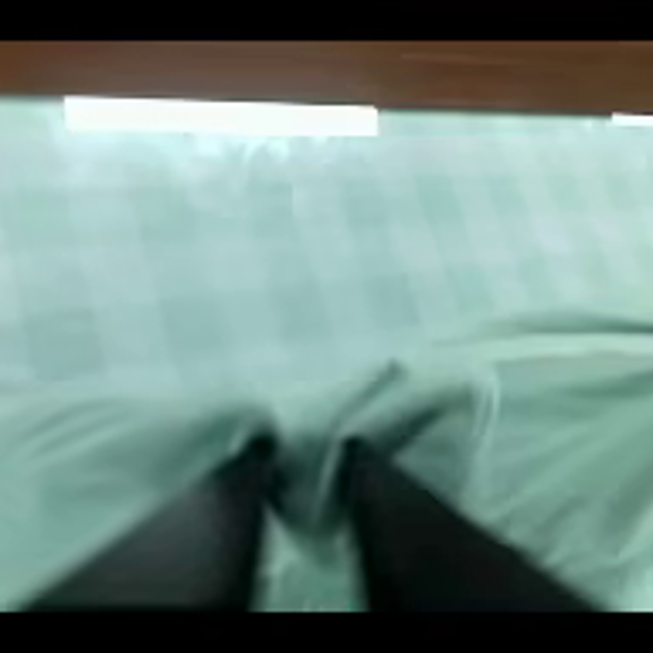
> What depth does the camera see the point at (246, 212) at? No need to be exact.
about 0.54 m
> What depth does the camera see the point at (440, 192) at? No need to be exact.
about 0.63 m
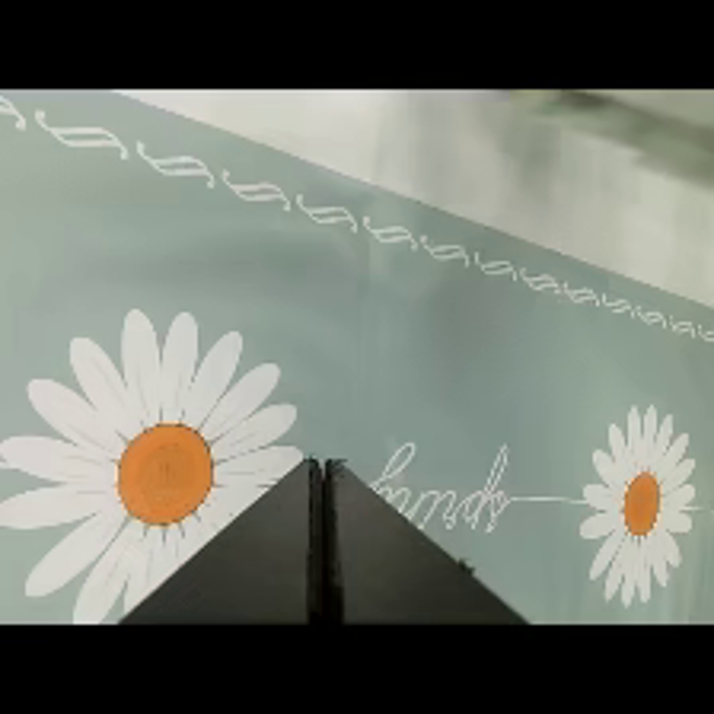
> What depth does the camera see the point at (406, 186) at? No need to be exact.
about 0.35 m
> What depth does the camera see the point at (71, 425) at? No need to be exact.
about 0.26 m
